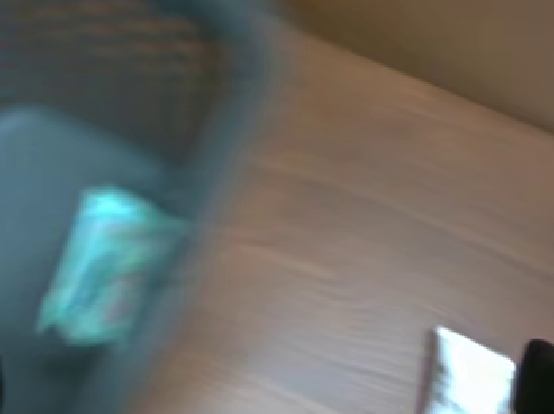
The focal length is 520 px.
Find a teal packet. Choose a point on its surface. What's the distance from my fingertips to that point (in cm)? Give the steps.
Where the fingertips would meet: pixel (244, 367), depth ≈ 9.5 cm
Teal packet: pixel (123, 238), depth ≈ 46.7 cm
Forward = object depth − fingertip depth = 46.7 − 9.5 = 37.2 cm
Right of the fingertips ≈ -11.4 cm
Down from the fingertips ≈ 1.4 cm
Distance = √(forward² + right² + down²) = √(37.2² + (-11.4)² + 1.4²) = 38.9 cm
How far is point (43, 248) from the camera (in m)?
0.478
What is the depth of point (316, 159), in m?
0.566
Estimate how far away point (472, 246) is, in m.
0.547
